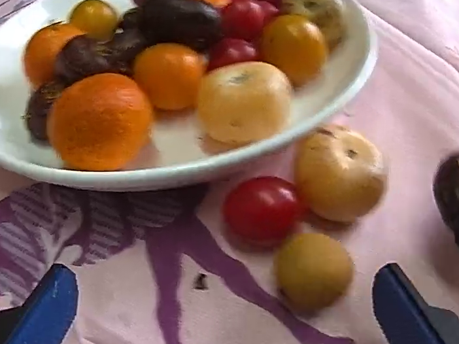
**Question:** Ranking the objects by how close they appear to the image's bottom edge, closest first, does the red tomato near (263, 209) rank above the small brownish fruit near (313, 271)?
**Answer:** no

**Question:** To put the white plate near (1, 124) dead centre, is aiming the camera a bit more to the right the correct fix?
**Answer:** no

